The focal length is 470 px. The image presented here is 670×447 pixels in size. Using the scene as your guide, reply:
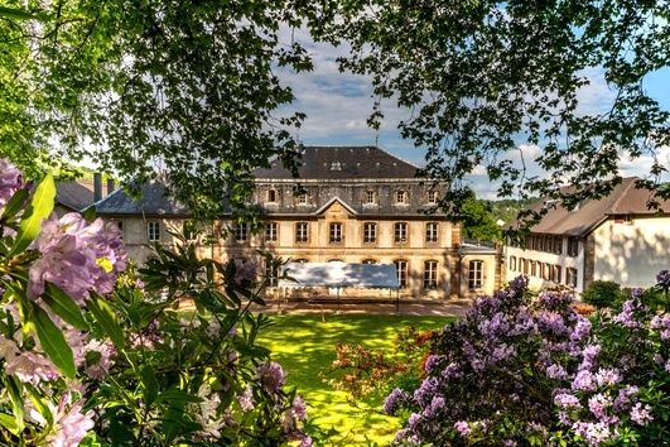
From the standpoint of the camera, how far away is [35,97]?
10.4 metres

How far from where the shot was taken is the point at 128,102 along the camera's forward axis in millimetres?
5359

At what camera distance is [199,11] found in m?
4.40

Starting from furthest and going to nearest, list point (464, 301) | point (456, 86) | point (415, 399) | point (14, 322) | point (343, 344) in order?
point (464, 301) → point (343, 344) → point (456, 86) → point (415, 399) → point (14, 322)

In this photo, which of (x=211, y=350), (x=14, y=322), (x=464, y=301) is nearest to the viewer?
(x=14, y=322)

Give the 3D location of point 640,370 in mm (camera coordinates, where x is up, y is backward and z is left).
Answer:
(-1310, -4241, -2690)

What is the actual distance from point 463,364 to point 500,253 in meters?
27.9

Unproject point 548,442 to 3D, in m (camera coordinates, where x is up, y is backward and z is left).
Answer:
(-1.91, -4.07, -1.84)

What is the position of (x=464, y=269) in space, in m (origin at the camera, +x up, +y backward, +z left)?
(-3.07, -30.92, -8.41)

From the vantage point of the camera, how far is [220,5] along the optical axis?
4.50m

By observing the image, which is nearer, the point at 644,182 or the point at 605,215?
the point at 644,182

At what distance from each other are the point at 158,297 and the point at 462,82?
5.79 m

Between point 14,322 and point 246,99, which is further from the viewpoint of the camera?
point 246,99

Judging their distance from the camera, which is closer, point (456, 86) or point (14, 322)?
point (14, 322)

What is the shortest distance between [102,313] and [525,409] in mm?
4406

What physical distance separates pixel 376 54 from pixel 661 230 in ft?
110

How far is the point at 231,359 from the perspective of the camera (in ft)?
5.20

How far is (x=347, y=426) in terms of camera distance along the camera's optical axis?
339 inches

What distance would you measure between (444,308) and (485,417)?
23331 mm

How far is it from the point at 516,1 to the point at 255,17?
3.53 metres

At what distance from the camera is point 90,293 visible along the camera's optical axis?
73cm

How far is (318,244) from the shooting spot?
30.2m

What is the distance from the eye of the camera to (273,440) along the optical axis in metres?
1.44
